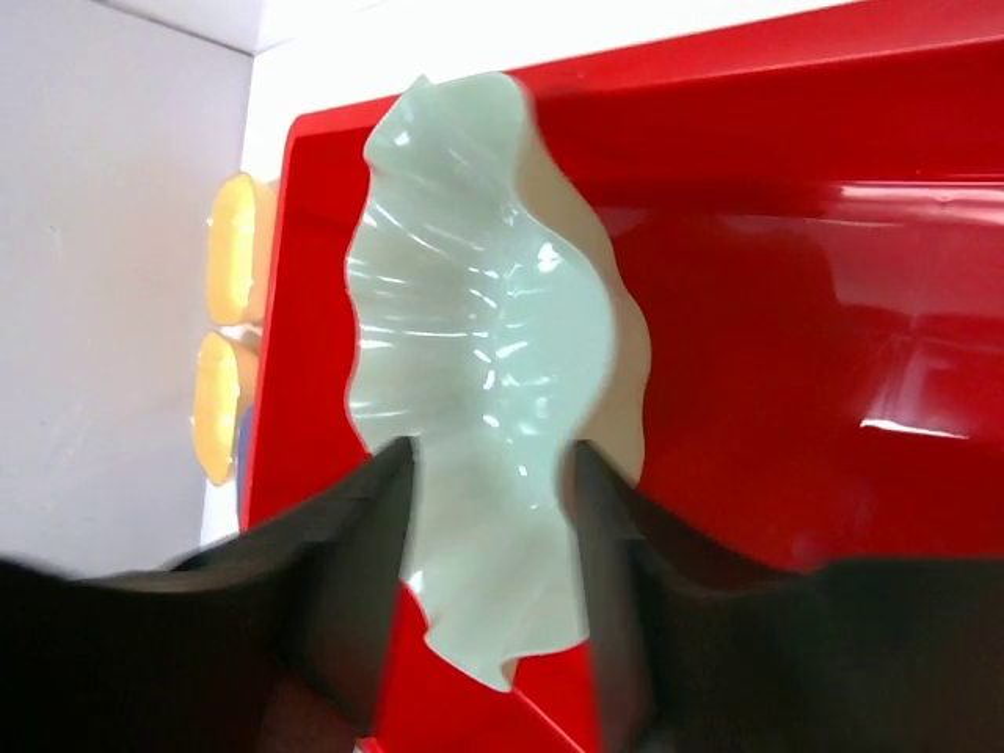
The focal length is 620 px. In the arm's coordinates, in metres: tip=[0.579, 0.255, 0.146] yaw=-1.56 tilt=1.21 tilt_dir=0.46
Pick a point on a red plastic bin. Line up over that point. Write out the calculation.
Red plastic bin: pixel (793, 176)
Going straight down, the gripper lands at: (739, 451)
Error right in the image ≈ 0.029 m
Error up in the image ≈ 0.093 m
Image right, in the arm's axes = (cos(yaw), sin(yaw)) = (cos(-1.56), sin(-1.56)) = (0.011, -1.000)
Image up, in the arm's axes = (-sin(yaw), cos(yaw)) = (1.000, 0.011)
Move = error right × image right + error up × image up = 0.029 × (0.011, -1.000) + 0.093 × (1.000, 0.011) = (0.093, -0.028) m
Target = tip + move = (0.579, 0.255) + (0.093, -0.028) = (0.672, 0.227) m
Distance to move = √(0.093² + (-0.028)²) = 0.097 m
Lined up already (within 0.02 m)? 0.097 ≥ 0.02, so no
